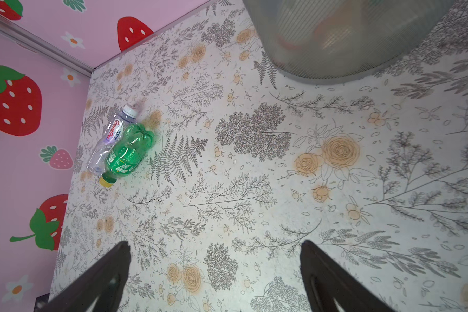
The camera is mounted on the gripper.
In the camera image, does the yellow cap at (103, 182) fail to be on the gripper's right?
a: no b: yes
b
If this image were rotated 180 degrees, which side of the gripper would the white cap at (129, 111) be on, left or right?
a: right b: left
a
